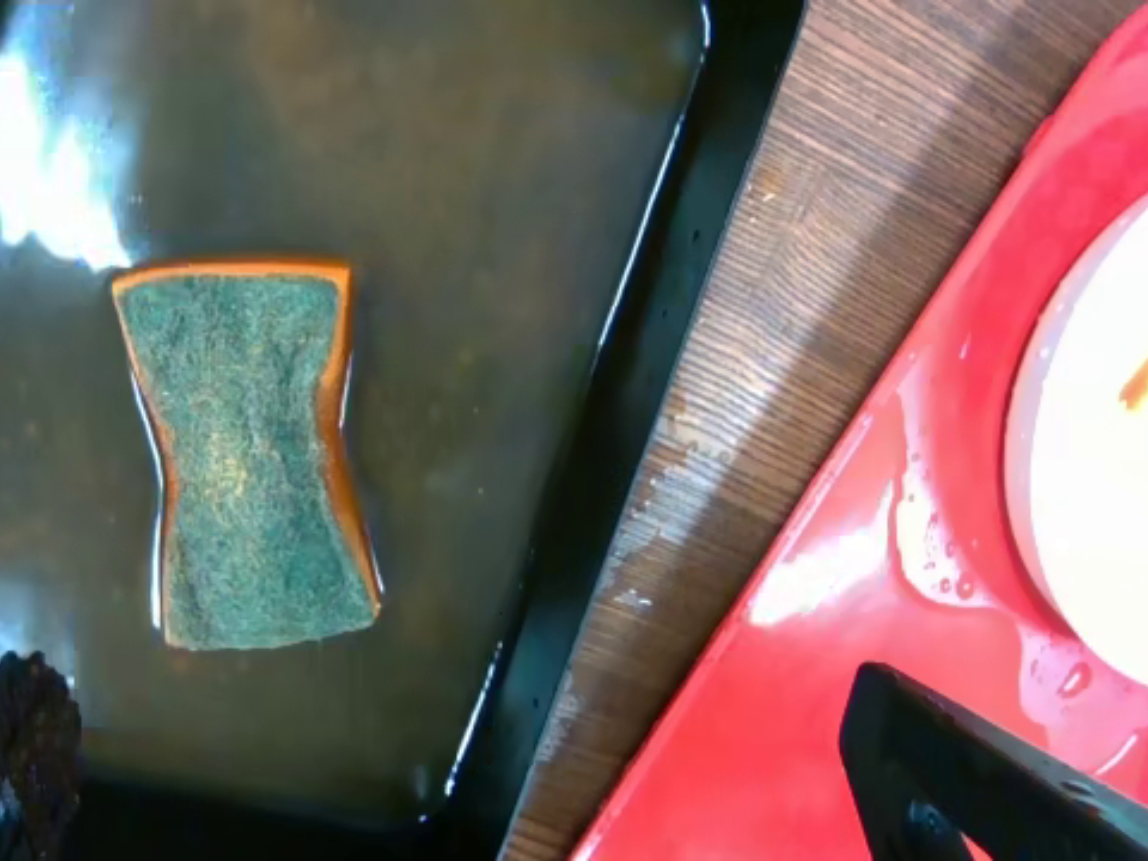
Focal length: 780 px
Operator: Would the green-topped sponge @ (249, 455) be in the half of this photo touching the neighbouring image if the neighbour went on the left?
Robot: yes
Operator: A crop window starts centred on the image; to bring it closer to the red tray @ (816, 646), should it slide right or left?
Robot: right
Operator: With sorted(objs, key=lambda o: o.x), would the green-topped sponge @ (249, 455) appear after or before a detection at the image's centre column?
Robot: before
